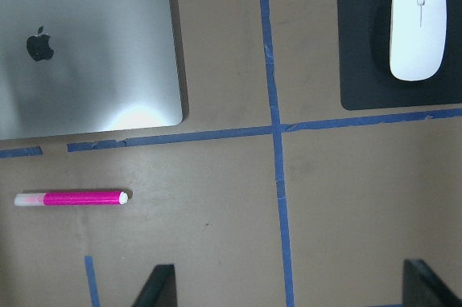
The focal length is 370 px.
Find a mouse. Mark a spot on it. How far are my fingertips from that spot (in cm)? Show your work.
Where the fingertips would meet: pixel (286, 270), depth ≈ 16.0 cm
Mouse: pixel (419, 2), depth ≈ 39.4 cm
Ahead = object depth − fingertip depth = 39.4 − 16.0 = 23.4 cm
Right of the fingertips ≈ 15.8 cm
Down from the fingertips ≈ -19.8 cm
Straight-line distance = √(ahead² + right² + down²) = √(23.4² + 15.8² + (-19.8)²) = 34.5 cm
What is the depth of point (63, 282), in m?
0.472
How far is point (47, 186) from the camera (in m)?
0.455
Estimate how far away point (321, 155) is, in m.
0.444
